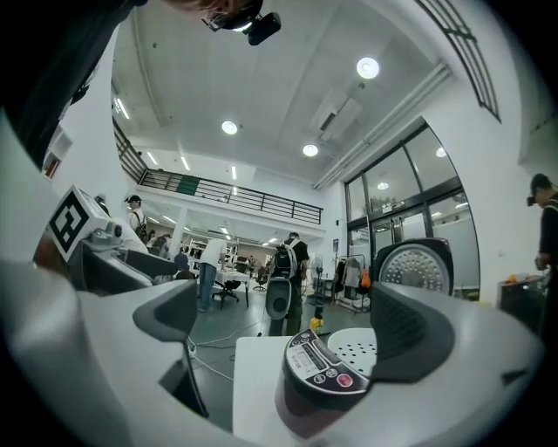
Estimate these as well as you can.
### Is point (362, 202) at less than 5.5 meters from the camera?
Yep

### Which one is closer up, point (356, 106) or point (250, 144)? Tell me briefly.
For point (356, 106) versus point (250, 144), closer to the camera is point (356, 106).

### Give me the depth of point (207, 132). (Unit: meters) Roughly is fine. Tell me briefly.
The camera is separated from point (207, 132) by 4.1 meters.

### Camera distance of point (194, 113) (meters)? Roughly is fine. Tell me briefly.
Point (194, 113) lies at roughly 3.4 meters from the camera.

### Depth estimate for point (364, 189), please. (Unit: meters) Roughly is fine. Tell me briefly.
Point (364, 189) has a depth from the camera of 3.9 meters.

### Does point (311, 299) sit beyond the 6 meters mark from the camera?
Nope

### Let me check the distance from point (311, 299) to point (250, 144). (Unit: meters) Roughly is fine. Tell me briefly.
Straight-line distance, point (311, 299) to point (250, 144): 6.1 meters.

